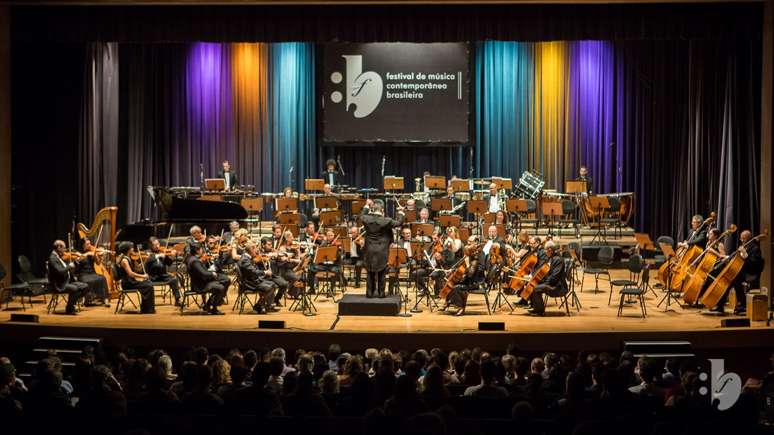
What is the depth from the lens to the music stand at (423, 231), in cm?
1315.6
